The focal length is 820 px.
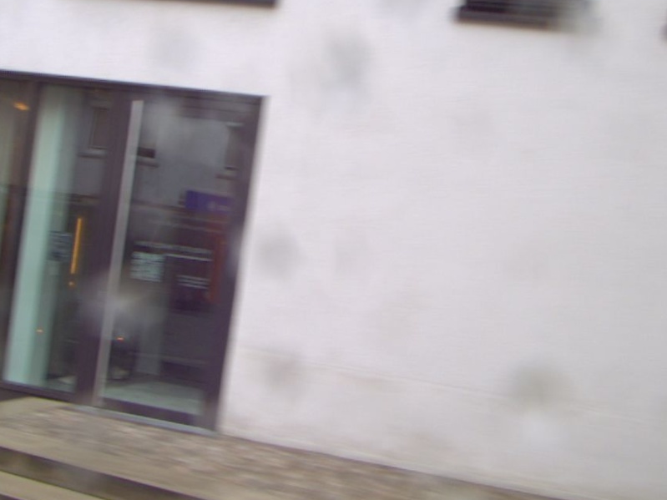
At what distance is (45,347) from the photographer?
771 cm

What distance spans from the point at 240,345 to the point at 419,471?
1.76 m

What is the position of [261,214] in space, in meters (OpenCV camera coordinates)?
(-0.60, -0.28, 6.87)

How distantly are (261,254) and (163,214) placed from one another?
14.0ft

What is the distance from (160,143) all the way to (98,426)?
5.23 meters

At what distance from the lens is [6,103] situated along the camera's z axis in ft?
26.0

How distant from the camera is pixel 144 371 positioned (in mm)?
10624

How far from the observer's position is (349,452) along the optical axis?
21.4 ft

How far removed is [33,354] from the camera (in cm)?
752

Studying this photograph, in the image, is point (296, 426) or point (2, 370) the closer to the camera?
point (296, 426)

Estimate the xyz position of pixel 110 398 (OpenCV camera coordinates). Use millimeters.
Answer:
(-2131, 1363, 7703)

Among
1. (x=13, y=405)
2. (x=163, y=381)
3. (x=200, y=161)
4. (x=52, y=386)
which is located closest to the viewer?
(x=13, y=405)

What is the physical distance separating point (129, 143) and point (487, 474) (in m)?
4.02

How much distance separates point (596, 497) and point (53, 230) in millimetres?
5243

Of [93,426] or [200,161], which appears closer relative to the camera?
[93,426]

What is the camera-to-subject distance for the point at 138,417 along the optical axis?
6.94 metres

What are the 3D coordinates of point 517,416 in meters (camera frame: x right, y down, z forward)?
(1.42, 1.24, 6.34)

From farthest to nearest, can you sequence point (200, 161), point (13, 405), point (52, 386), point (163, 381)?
1. point (200, 161)
2. point (163, 381)
3. point (52, 386)
4. point (13, 405)

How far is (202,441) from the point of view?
20.9ft

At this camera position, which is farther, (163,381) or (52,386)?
(163,381)

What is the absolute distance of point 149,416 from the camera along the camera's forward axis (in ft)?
22.7

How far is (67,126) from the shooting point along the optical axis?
25.4ft

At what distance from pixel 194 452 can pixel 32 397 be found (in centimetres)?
211
